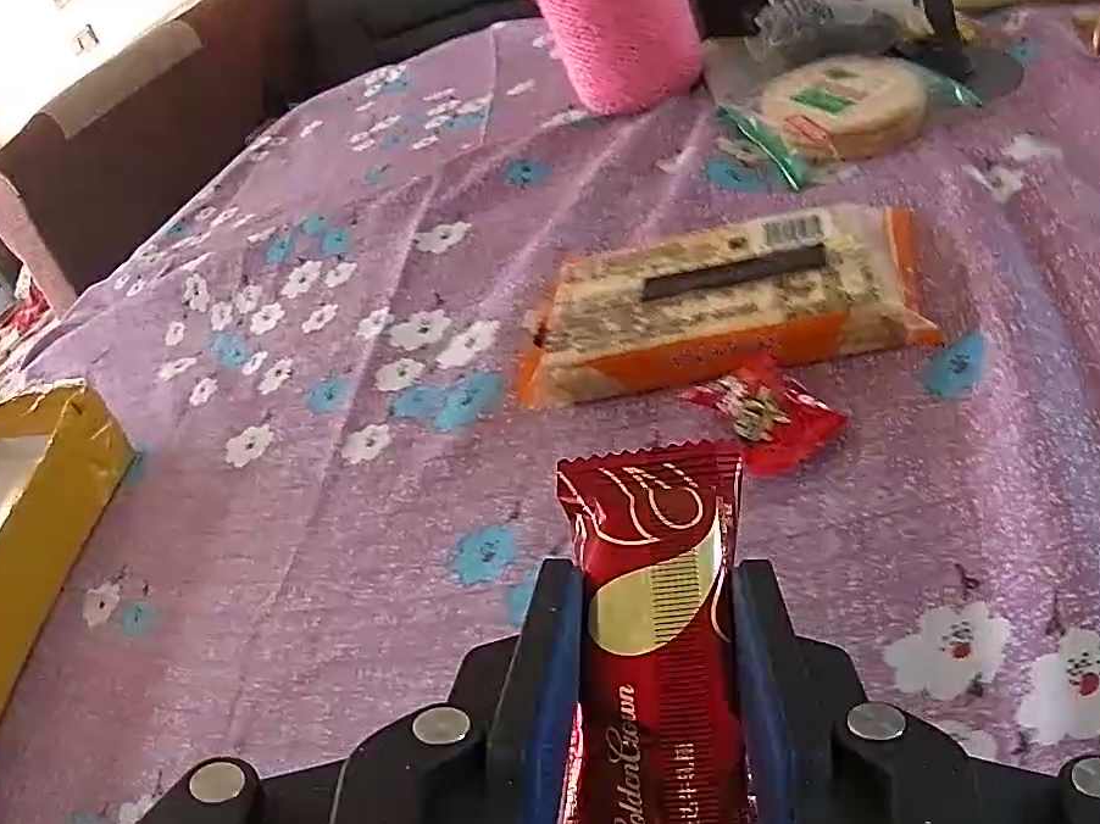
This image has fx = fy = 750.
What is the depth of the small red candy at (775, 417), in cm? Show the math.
True span ≈ 3.0 cm
Opposite edges: (734, 372), (811, 457)
Span in pixels = √((811 - 734)² + (457 - 372)²) = 115 px
Distance from the camera = focal length × true span / span in pixels = 750 × 3.0 / 115 = 19.6 cm
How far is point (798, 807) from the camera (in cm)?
7.0
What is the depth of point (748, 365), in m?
0.203
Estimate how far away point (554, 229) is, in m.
0.311
